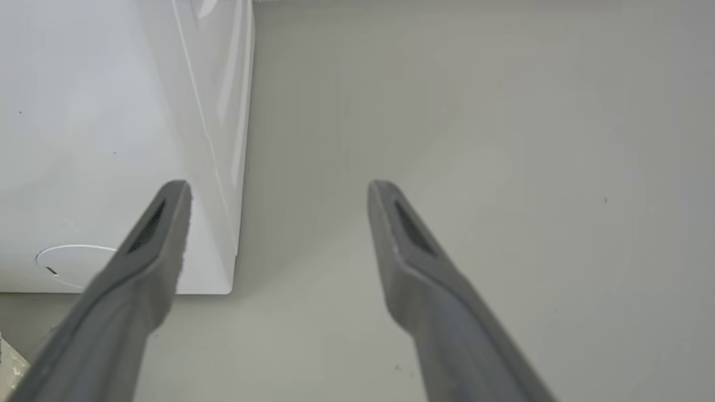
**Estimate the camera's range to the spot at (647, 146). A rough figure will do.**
638 mm

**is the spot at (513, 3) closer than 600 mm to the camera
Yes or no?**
no

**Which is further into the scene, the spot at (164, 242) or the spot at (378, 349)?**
the spot at (378, 349)

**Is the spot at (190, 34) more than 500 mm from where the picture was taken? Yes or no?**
no

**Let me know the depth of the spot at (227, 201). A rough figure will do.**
425 mm

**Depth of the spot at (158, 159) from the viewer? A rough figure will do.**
264 mm

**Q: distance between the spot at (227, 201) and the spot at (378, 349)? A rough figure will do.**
208 mm

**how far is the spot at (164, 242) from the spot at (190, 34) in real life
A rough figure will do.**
242 mm

